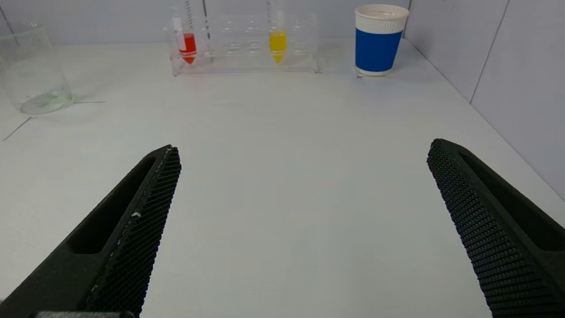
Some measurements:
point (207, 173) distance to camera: 34.2 cm.
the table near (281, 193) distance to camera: 31.8 cm.
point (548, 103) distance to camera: 32.6 cm.
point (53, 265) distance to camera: 7.3 cm.
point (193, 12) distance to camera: 65.2 cm.
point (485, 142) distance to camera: 38.0 cm.
